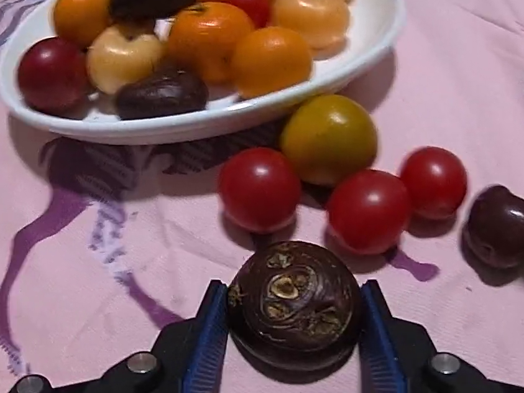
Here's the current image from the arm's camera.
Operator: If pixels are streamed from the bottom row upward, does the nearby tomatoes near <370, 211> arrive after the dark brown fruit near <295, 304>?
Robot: Yes
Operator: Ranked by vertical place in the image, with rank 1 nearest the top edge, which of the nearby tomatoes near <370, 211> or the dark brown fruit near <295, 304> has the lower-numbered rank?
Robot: The nearby tomatoes
